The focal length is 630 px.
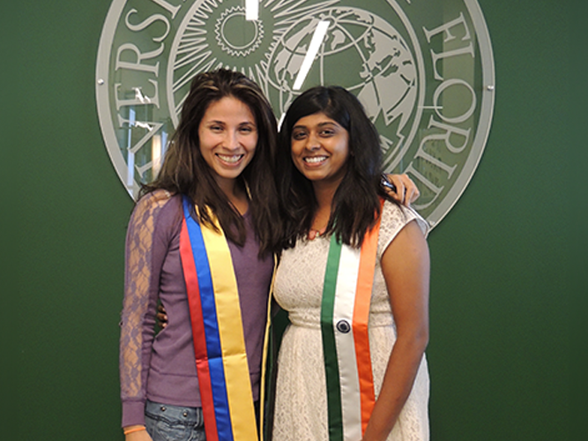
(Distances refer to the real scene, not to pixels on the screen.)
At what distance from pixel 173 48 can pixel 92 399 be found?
1.02 meters

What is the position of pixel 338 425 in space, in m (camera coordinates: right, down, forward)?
(0.09, 0.43, 1.32)

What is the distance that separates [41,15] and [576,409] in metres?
1.92

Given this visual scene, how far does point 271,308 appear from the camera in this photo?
1.49m

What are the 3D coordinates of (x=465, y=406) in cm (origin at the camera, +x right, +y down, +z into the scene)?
(50, 54, 184)

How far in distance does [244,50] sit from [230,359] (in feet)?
2.90

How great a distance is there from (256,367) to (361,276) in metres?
0.33

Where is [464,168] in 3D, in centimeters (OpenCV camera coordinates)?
(48, -15, 181)

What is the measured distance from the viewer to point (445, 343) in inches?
72.4

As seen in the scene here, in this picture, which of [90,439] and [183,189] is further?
[90,439]

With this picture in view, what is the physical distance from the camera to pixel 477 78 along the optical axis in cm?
182

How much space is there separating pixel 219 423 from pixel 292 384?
175 mm

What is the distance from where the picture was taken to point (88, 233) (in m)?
1.78

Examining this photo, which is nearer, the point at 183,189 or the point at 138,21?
the point at 183,189

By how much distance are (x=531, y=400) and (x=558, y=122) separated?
812 millimetres

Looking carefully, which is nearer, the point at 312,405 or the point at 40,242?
the point at 312,405

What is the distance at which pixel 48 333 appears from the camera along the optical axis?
1777mm

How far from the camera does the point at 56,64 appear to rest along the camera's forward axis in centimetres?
176

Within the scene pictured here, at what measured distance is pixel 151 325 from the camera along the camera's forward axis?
1314 millimetres

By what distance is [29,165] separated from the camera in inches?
69.5

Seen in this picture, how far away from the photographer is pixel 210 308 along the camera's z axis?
1325 mm
